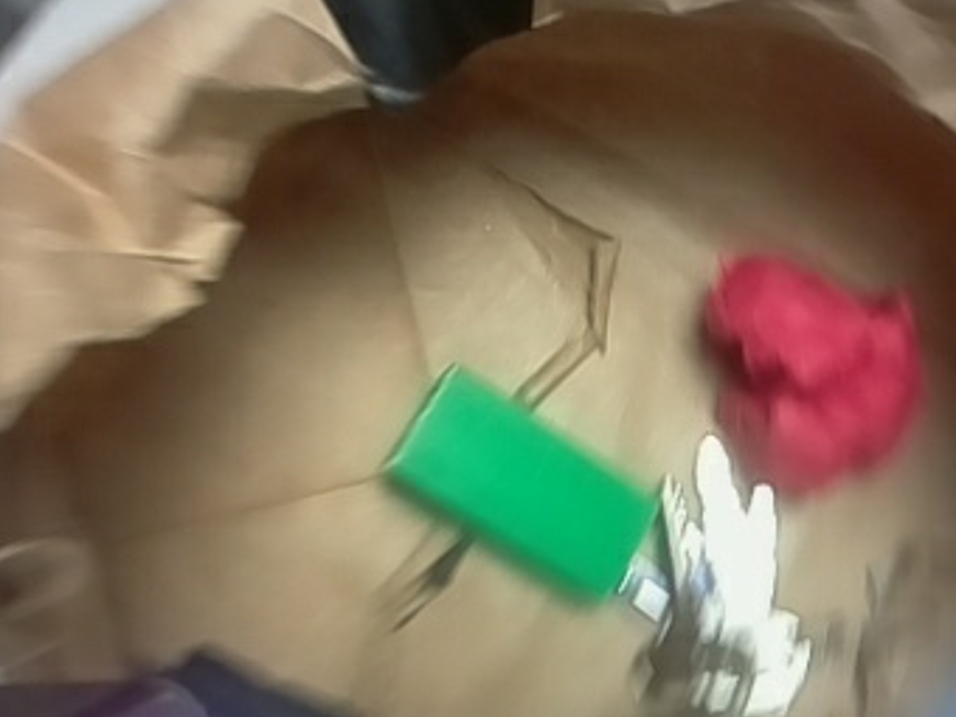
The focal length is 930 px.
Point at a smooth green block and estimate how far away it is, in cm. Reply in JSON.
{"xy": [493, 468], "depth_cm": 21.8}
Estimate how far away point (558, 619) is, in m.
0.227
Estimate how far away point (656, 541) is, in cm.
22.9
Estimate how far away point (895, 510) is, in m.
0.233
